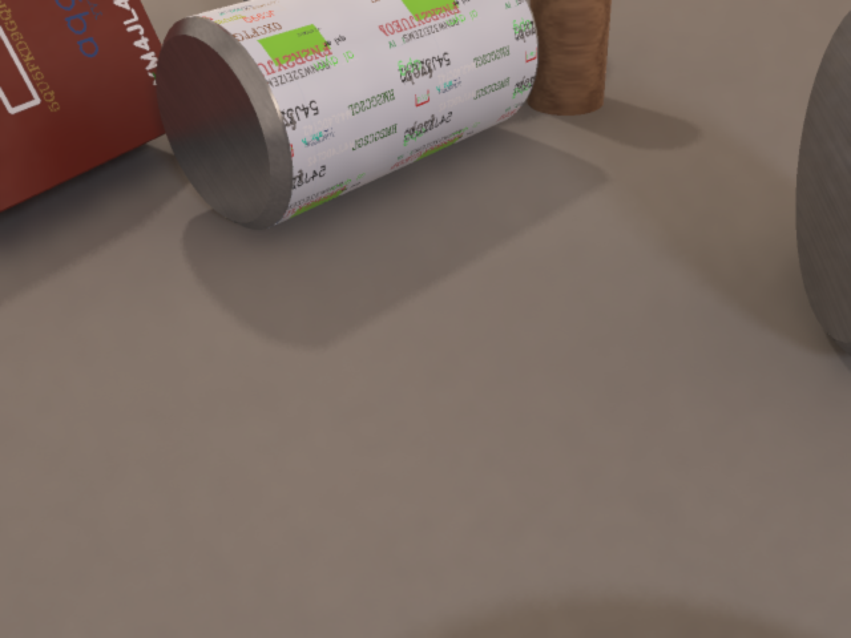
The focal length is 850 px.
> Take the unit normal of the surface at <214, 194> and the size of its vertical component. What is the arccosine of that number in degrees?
90 deg
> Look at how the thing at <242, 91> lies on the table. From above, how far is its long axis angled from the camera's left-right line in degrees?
46 deg
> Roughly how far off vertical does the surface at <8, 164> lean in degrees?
22 deg
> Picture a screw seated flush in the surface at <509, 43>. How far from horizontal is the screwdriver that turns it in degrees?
13 deg
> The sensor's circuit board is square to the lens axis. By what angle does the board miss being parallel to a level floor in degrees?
56 deg
